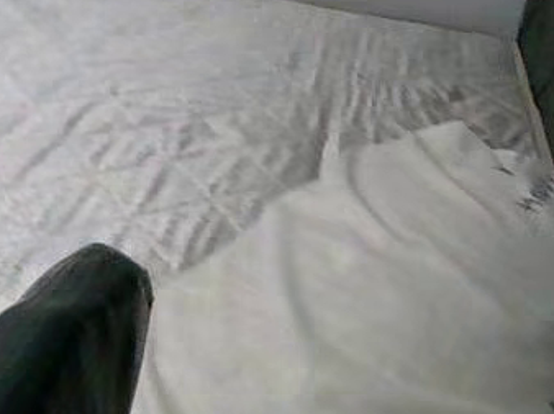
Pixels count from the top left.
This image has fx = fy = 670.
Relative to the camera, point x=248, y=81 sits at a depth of 105.4 cm.
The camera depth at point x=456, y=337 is 40.2 cm.
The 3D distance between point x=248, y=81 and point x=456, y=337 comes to 72.3 cm.
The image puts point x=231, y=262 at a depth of 48.4 cm.
